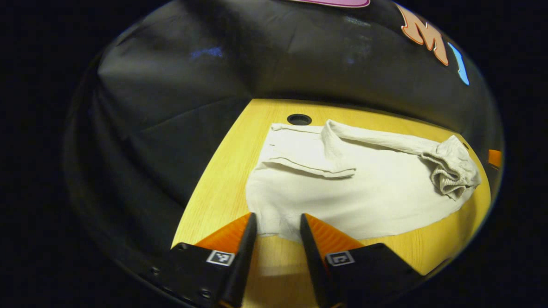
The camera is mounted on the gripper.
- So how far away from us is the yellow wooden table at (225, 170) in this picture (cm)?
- 20.8 centimetres
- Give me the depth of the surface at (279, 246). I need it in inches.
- 4.5 inches
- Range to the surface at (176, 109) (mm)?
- 295 millimetres
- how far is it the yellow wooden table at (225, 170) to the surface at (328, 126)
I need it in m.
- 0.176 metres
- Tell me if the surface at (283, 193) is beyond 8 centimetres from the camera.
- Yep
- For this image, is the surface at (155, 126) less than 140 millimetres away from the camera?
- Nope
